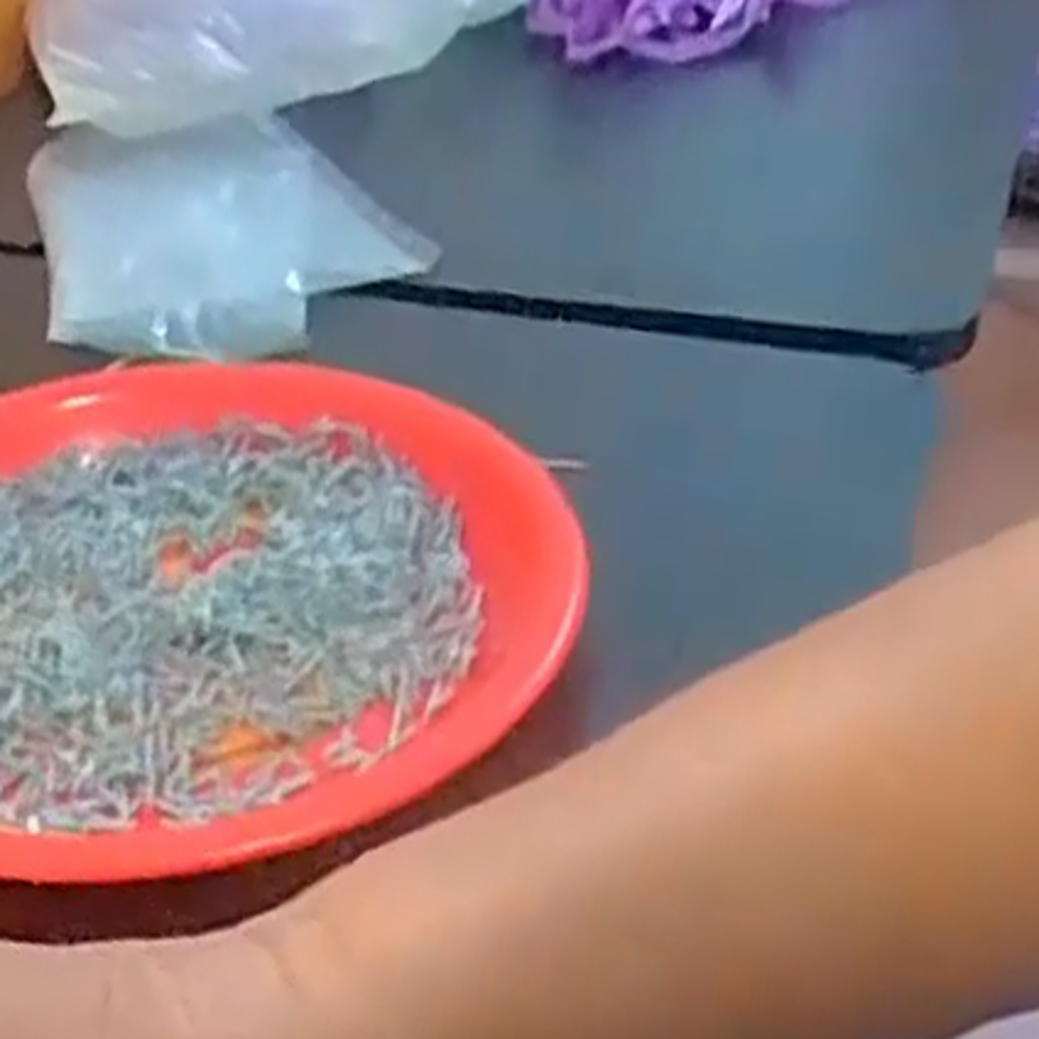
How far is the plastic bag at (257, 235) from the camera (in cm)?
69.6
